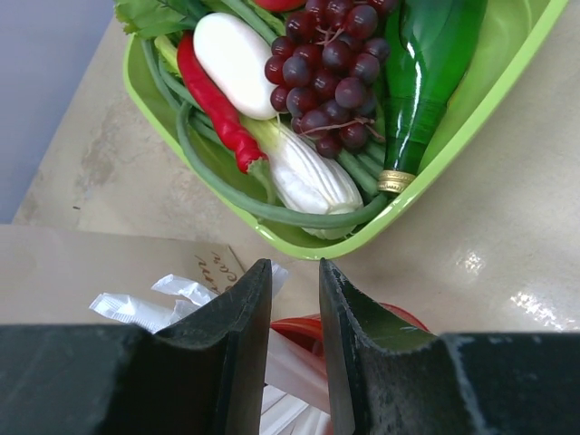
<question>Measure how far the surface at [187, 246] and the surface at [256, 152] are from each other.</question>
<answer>10.8 centimetres</answer>
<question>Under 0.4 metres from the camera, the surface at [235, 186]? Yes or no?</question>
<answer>yes</answer>
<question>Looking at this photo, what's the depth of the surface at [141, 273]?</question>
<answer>25.3 centimetres</answer>
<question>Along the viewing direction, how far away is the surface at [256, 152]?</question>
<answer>27.9 centimetres</answer>
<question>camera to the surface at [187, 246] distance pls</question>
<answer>31.7 centimetres</answer>
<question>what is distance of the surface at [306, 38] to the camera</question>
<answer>25.2 centimetres</answer>
